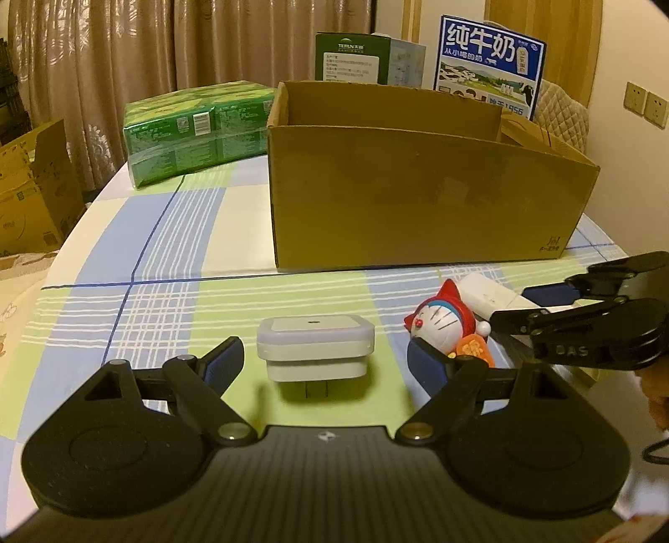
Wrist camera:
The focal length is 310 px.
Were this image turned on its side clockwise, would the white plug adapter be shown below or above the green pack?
below
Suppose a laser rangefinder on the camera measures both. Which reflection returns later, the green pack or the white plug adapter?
the green pack
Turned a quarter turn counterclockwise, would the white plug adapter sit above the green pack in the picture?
yes
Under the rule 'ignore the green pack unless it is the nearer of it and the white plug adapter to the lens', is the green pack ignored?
yes
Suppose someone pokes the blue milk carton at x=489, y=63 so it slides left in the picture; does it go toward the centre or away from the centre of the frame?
toward the centre
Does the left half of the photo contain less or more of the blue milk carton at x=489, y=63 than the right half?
less
